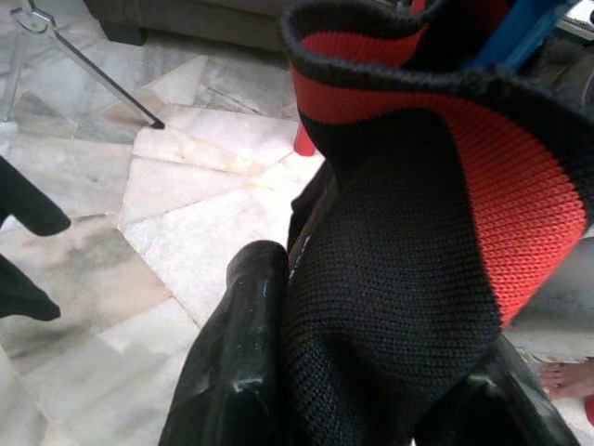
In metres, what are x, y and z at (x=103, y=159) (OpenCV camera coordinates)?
(-0.554, -0.183, 1.041)

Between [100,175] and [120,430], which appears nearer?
[120,430]

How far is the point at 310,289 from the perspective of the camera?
0.06m

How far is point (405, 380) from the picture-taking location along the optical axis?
0.05m

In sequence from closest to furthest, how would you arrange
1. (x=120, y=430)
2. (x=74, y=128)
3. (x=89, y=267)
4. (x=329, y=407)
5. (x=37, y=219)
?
(x=329, y=407) < (x=37, y=219) < (x=120, y=430) < (x=89, y=267) < (x=74, y=128)

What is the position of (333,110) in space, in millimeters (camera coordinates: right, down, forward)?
(5, -18, 60)

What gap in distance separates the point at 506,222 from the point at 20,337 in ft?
3.21

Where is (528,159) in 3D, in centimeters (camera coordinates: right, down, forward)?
(3.1, -0.9, 5.1)

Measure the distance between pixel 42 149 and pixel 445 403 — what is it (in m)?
1.25

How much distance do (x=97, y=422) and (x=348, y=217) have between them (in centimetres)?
85.3

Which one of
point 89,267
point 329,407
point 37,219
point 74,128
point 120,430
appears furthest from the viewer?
point 74,128

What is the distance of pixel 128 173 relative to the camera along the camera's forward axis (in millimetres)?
1026

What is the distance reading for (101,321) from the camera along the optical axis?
2.658 ft

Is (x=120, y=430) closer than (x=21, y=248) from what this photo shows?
Yes

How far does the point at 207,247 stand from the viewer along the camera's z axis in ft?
3.05

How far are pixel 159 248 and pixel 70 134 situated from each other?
1.584 feet

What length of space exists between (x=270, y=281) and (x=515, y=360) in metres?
0.04

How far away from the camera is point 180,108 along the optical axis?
1.19m

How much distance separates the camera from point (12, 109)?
1.10m

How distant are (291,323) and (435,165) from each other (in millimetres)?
33

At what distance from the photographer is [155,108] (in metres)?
1.18

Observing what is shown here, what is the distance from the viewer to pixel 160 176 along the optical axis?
3.390 ft
